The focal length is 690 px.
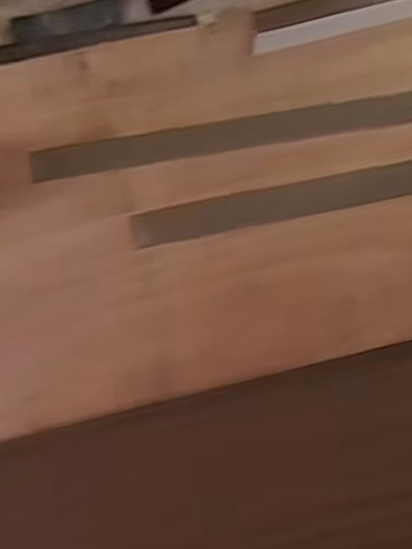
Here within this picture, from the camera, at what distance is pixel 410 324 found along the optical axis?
58.8cm

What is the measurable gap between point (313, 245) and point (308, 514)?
0.755 feet

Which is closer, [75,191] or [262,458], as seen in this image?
[262,458]

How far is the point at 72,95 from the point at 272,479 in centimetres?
38.0

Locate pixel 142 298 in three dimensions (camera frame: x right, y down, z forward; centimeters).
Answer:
(-5.5, 2.3, 59.4)

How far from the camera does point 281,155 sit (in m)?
0.661

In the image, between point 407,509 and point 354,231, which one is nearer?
point 407,509

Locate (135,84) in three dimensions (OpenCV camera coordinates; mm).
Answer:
(-64, -167, 648)

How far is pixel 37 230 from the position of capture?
60.0 cm

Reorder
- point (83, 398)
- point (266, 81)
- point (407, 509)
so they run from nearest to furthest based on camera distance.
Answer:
point (407, 509), point (83, 398), point (266, 81)

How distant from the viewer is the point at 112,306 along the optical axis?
1.936 ft

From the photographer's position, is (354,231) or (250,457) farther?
(354,231)

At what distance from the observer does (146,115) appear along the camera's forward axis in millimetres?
647

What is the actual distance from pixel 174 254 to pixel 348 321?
160 mm

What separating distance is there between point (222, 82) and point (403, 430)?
350 millimetres

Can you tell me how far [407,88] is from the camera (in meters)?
0.660

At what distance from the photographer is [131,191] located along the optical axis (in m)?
0.616

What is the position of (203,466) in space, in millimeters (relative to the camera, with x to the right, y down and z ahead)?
(-2, 144, 499)

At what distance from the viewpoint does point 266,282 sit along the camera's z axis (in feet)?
1.970

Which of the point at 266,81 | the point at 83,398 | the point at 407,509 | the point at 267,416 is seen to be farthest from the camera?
the point at 266,81

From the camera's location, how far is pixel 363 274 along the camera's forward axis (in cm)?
59.4

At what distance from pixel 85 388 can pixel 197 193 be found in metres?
0.205

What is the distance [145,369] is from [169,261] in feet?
0.312
